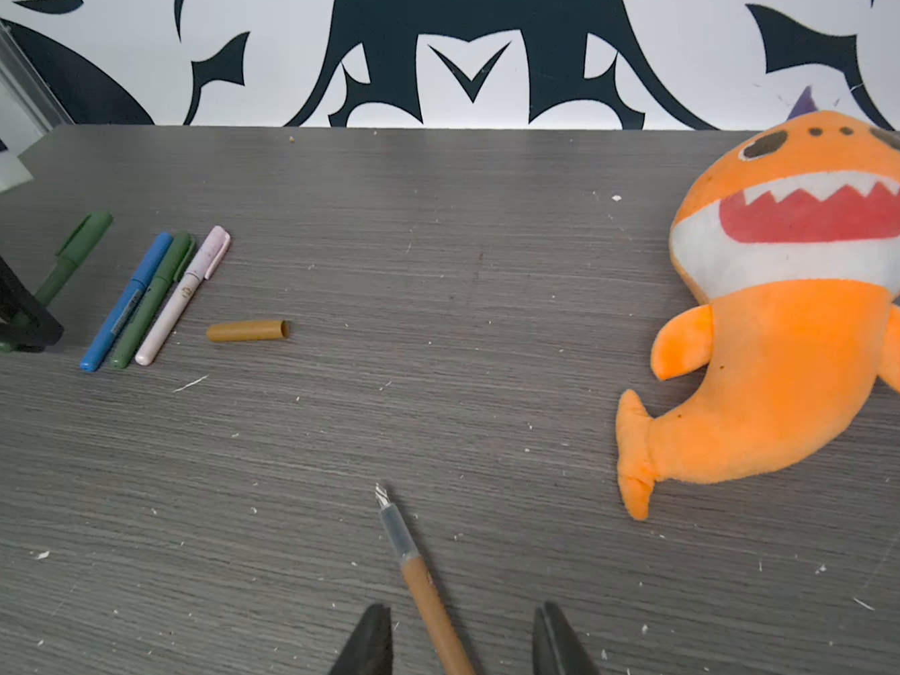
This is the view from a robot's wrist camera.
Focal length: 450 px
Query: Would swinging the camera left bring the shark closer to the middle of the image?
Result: no
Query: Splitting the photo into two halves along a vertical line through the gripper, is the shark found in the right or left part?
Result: right
